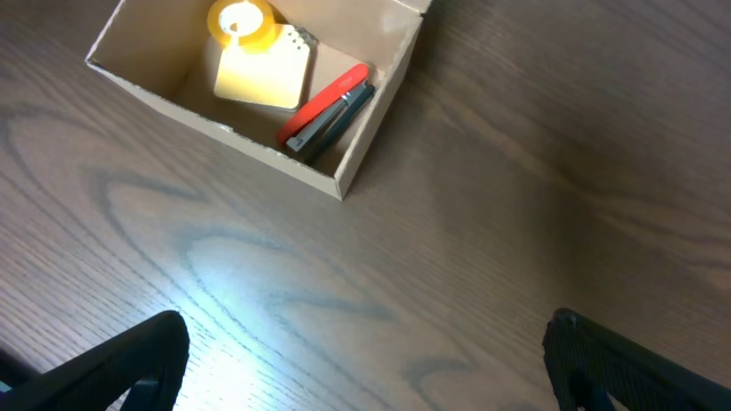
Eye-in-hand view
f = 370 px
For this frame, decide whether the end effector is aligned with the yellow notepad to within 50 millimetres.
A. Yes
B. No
B
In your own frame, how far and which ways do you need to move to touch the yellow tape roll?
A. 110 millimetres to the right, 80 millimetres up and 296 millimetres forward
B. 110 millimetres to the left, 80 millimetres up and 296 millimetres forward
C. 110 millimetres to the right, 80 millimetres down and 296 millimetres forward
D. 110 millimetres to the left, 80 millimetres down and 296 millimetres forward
B
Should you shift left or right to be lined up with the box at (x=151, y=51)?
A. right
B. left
B
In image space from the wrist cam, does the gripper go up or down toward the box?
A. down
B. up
B
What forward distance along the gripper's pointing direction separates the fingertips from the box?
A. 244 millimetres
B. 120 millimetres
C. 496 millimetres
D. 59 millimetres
A
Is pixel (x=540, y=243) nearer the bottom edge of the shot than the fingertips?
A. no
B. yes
A
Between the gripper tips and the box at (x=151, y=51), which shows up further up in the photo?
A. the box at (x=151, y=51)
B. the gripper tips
A
